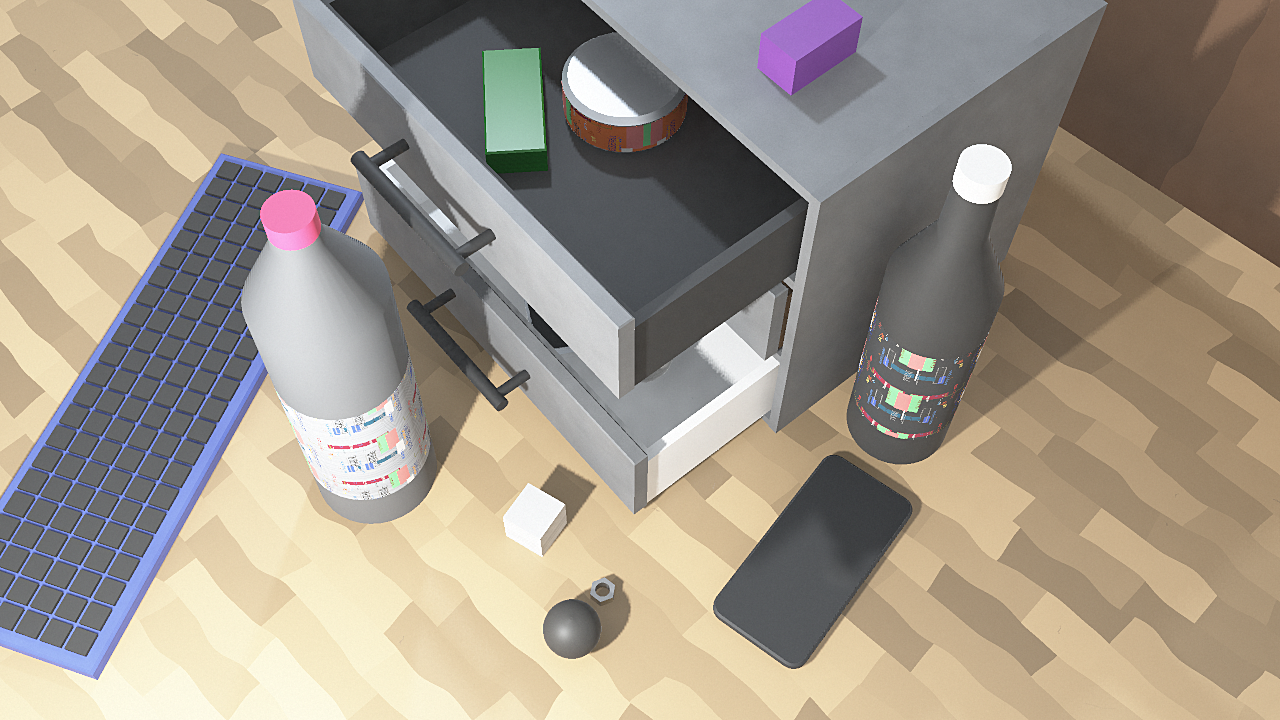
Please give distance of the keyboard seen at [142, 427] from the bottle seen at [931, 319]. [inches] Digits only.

22.7

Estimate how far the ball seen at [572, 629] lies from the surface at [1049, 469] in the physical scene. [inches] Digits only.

14.9

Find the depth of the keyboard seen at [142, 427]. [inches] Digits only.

39.6

